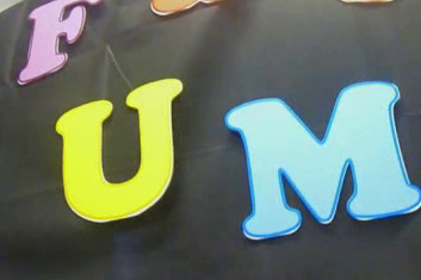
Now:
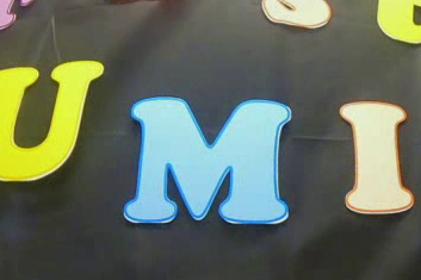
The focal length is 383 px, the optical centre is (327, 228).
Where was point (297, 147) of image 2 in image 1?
[415, 124]
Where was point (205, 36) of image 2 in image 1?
[280, 30]
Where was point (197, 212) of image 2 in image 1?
[324, 215]
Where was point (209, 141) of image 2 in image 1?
[319, 136]
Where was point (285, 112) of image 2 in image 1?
[392, 91]
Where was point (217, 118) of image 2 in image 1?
[321, 111]
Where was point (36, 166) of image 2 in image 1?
[136, 199]
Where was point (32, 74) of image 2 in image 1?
[106, 106]
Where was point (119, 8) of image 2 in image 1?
[177, 22]
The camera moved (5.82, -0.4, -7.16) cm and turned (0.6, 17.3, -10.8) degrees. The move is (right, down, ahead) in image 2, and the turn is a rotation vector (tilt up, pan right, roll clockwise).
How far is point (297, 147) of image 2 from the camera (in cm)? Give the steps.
Same point in image 1: (415, 124)
Lens distortion: too large to triangulate
Estimated depth ≈ 78.2 cm
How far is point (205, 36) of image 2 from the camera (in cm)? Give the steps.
Same point in image 1: (280, 30)
Lens distortion: too large to triangulate
Estimated depth ≈ 72.5 cm
